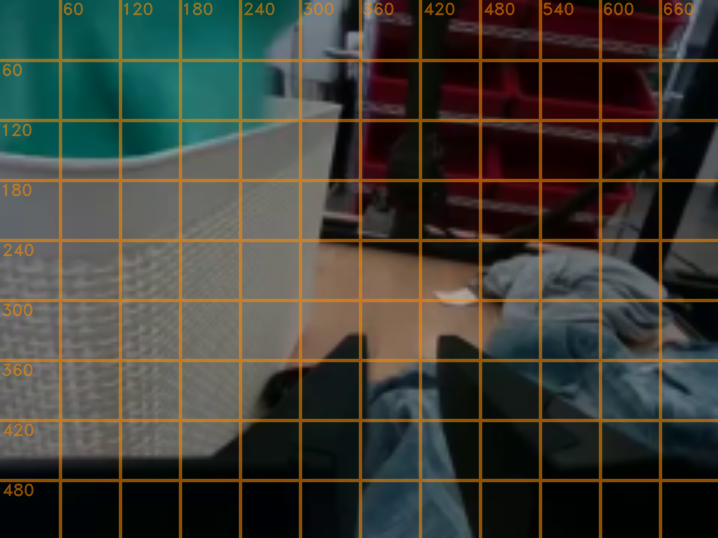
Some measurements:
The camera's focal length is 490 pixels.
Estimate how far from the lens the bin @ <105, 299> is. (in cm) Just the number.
12.1

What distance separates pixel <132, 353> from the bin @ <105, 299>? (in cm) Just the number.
2.0

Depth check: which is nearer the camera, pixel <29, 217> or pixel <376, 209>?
pixel <29, 217>

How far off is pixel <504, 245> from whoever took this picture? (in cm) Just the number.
74.4

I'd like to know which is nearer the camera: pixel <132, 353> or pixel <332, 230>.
pixel <132, 353>

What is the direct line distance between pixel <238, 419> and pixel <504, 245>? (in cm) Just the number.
56.2

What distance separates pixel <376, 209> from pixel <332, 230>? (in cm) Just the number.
13.3

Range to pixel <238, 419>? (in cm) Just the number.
28.2

